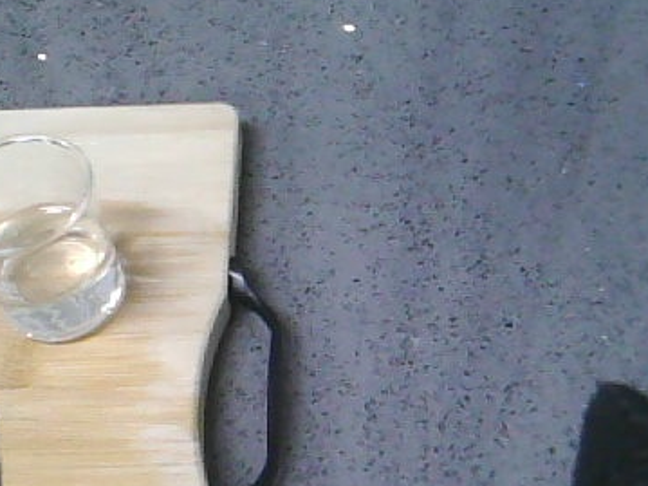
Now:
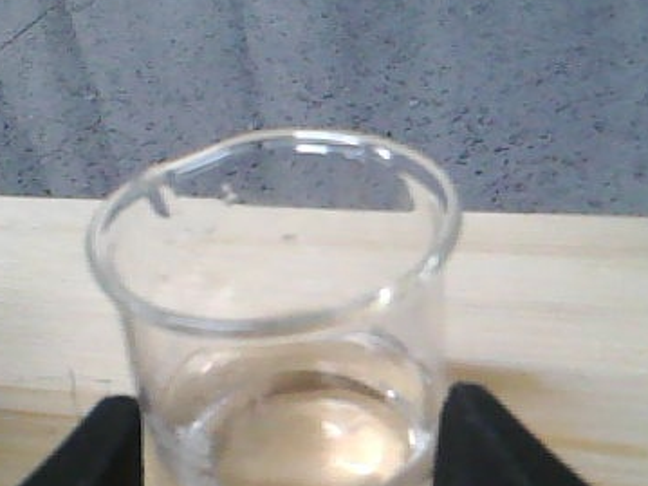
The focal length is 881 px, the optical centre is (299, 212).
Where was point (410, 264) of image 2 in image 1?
[56, 180]
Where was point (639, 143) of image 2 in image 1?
[234, 33]
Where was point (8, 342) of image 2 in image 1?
out of view
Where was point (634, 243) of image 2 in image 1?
[202, 120]
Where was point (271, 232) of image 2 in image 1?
out of view
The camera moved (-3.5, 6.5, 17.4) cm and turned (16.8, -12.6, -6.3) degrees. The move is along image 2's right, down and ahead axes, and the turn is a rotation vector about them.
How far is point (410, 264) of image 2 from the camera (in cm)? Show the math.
Same point in image 1: (56, 180)
Lens distortion: small
Without the rotation = (56, 180) rotated by (-16.8, 12.6, 6.3) degrees = (243, 424)
Disparity in x = 243 - 410 = -167 px
Pixels from centre = 243 - 299 = -56 px
Depth = (focal length * move right - pixels from centre * move ahead) / disparity = (881 * (-3.5) - (-56) * 17.4) / (-167) = (-3083.5 - (-974.4)) / (-167) = -2109.1 / (-167) = 12.6 cm
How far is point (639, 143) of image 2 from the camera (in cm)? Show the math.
Same point in image 1: (234, 33)
Lens distortion: small
Without the rotation = (234, 33) rotated by (-16.8, 12.6, 6.3) degrees = (435, 299)
Disparity in x = 435 - 639 = -204 px
Pixels from centre = 435 - 299 = 136 px
Depth = (focal length * move right - pixels from centre * move ahead) / disparity = (881 * (-3.5) - 136 * 17.4) / (-204) = (-3083.5 - 2366.4) / (-204) = -5449.9 / (-204) = 26.7 cm
